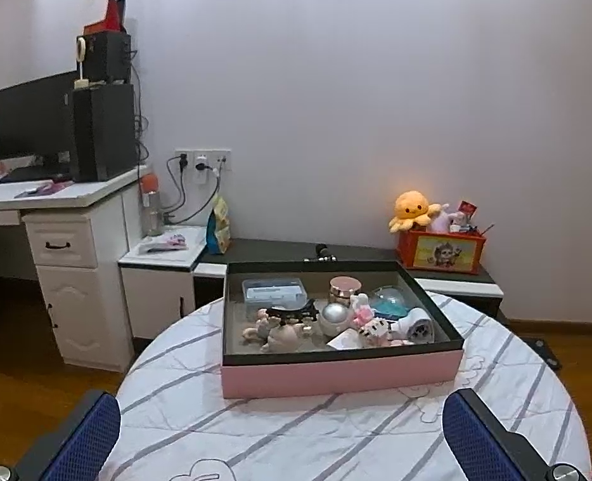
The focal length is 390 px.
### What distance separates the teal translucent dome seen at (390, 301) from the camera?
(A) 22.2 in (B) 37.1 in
(A) 22.2 in

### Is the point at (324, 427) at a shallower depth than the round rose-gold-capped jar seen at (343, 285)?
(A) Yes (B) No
(A) Yes

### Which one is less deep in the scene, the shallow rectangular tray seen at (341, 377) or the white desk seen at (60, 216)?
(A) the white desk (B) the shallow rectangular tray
(B) the shallow rectangular tray

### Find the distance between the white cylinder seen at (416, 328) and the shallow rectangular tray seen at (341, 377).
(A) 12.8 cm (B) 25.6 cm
(A) 12.8 cm

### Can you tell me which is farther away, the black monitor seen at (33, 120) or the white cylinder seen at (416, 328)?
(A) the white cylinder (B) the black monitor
(B) the black monitor

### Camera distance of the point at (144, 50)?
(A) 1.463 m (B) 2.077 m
(A) 1.463 m

